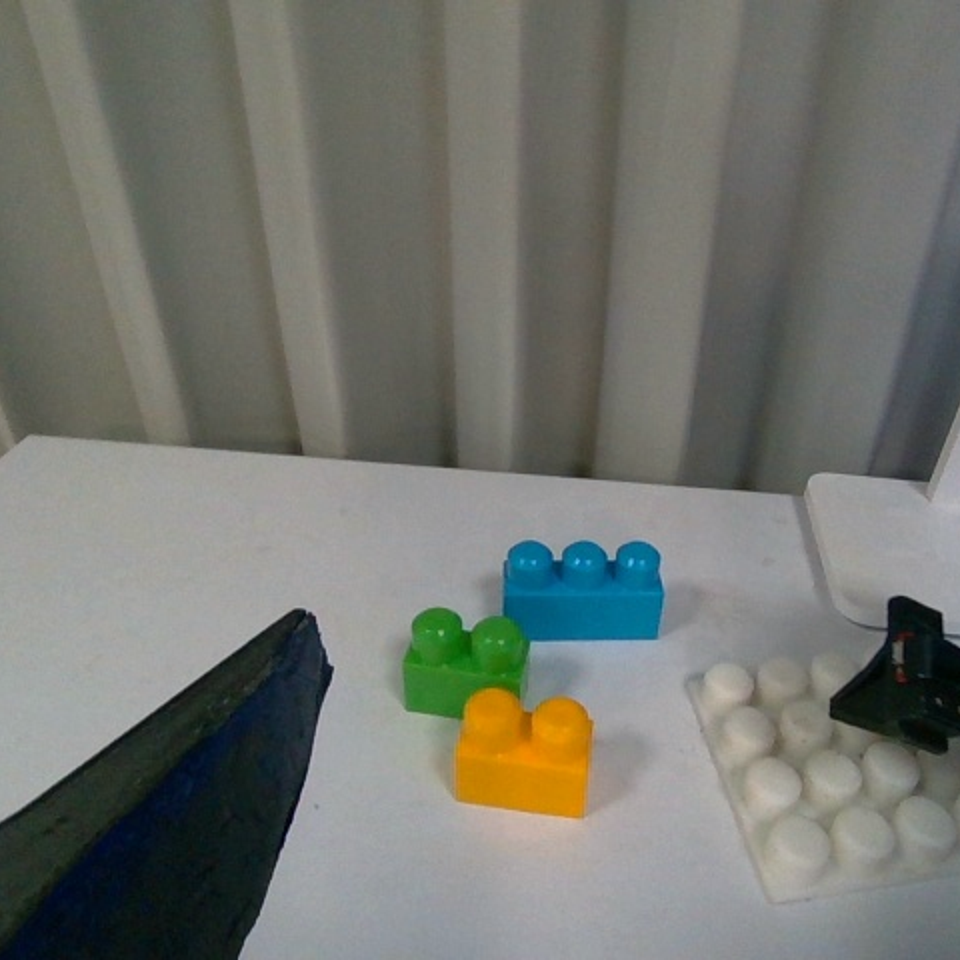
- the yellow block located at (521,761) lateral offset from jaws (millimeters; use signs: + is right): -33
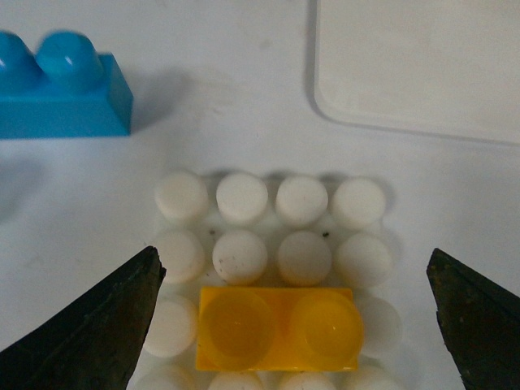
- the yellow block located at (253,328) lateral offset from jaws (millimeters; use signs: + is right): -12
